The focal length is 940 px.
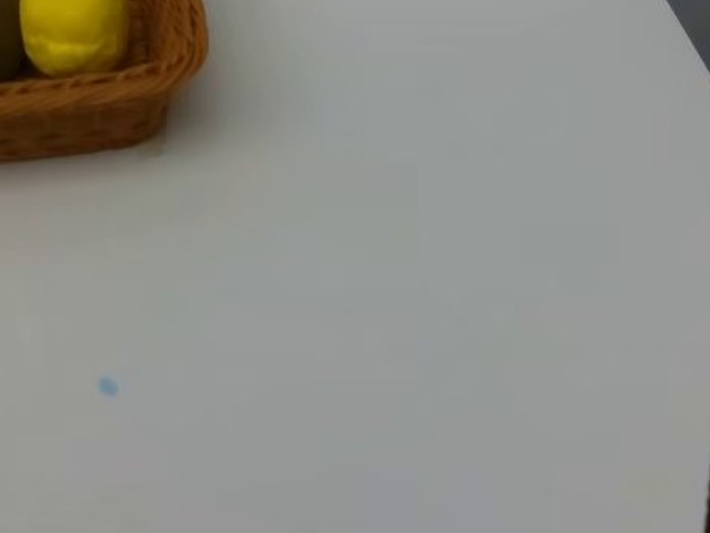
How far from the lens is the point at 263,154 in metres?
0.548

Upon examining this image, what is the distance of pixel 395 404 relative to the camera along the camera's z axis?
0.439m

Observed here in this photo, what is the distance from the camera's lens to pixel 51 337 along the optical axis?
457 mm

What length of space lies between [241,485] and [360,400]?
0.223 feet

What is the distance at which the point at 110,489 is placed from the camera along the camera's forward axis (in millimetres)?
406

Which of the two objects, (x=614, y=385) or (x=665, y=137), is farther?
(x=665, y=137)

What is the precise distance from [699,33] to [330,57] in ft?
1.146

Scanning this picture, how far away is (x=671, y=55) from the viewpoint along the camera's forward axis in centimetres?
62.2

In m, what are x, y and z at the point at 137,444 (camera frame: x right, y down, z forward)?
(-0.097, 0.079, 0.421)

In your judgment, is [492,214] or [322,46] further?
[322,46]

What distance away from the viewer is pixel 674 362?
460mm

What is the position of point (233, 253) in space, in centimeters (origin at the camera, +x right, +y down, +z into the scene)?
(-6.4, -0.7, 49.7)

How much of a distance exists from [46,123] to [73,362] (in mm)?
139

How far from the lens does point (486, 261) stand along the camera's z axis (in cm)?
49.9

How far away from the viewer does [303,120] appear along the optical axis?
1.871ft

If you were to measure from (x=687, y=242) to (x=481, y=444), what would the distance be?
0.568 feet

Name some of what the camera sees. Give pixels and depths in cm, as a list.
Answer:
- tan basket (5, 113): 47.2 cm

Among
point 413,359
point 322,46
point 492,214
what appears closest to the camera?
point 413,359
